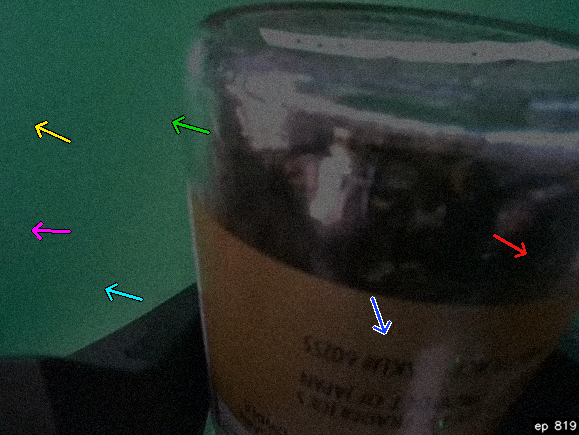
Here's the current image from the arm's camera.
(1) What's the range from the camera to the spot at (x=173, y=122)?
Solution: The camera is 183 millimetres from the spot at (x=173, y=122).
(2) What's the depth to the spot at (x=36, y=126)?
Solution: I'd estimate 187 millimetres.
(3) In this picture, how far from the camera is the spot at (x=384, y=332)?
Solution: I'd estimate 49 millimetres.
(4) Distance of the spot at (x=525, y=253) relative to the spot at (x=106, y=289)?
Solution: It's about 187 millimetres.
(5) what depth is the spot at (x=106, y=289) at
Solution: That's 189 millimetres.
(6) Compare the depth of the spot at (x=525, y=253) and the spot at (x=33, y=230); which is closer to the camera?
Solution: That's the spot at (x=525, y=253).
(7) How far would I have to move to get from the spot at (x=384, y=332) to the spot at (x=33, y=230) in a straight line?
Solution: Just about 196 millimetres.
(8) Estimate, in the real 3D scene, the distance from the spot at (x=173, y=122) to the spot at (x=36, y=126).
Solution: ~67 millimetres
